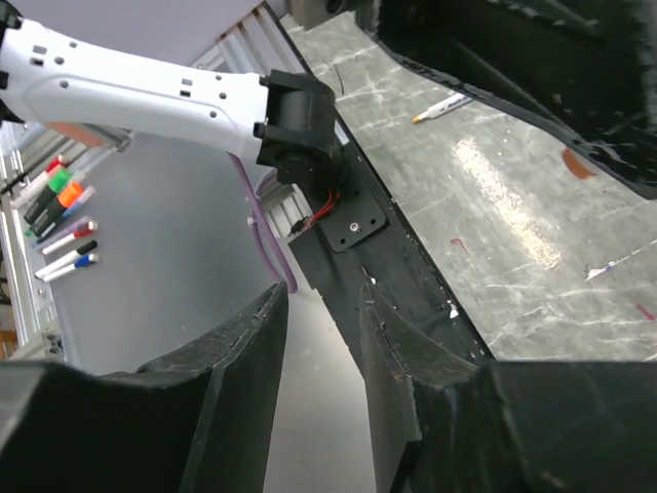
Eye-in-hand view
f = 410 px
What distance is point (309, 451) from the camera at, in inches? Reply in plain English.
16.5 inches from the camera.

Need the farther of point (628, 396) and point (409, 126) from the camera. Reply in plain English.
My answer is point (409, 126).

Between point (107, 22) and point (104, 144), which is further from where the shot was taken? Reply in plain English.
Point (104, 144), I'd say.

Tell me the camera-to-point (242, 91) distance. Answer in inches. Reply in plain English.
I'd estimate 13.4 inches.

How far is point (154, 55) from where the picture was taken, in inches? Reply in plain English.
It's about 22.9 inches away.

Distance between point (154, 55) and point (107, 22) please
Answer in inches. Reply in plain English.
Roughly 3.0 inches.

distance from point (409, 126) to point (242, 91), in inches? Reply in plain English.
Just about 8.1 inches.

